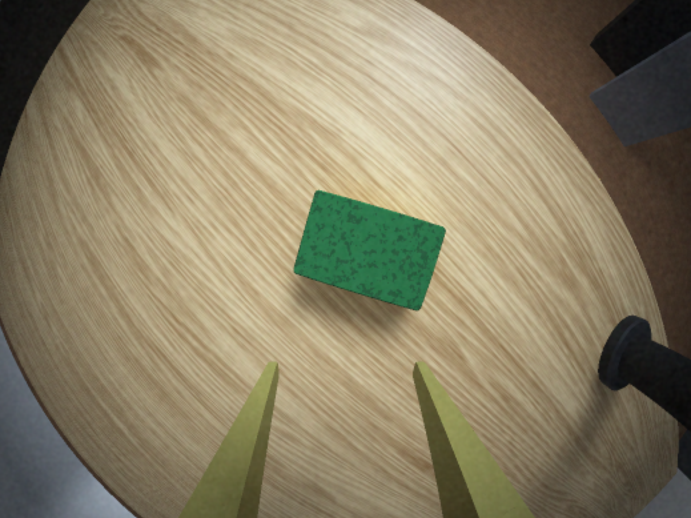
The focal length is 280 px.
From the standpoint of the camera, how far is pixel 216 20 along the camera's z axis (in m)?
0.209

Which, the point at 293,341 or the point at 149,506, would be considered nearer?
the point at 293,341

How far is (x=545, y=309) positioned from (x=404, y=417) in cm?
16.8

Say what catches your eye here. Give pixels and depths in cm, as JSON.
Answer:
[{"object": "sponge", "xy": [369, 249], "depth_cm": 18.7}]

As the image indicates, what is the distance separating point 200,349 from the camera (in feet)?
0.827

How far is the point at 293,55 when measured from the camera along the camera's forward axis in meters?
0.210

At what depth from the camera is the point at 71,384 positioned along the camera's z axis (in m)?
0.299

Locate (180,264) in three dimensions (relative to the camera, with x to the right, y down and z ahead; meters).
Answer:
(-0.161, 0.007, 0.243)

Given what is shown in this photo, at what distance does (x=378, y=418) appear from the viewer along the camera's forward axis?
243 mm

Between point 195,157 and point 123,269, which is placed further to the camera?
point 123,269

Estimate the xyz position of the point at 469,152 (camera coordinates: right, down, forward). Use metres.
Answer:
(0.104, -0.087, 0.209)

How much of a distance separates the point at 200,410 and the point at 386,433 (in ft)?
0.682

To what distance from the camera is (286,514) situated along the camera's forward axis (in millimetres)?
277

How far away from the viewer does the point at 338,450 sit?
0.252m

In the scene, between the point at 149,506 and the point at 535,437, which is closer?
the point at 535,437

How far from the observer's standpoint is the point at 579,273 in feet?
0.689

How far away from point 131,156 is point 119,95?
10.1cm

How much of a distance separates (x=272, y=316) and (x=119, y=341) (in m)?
0.229
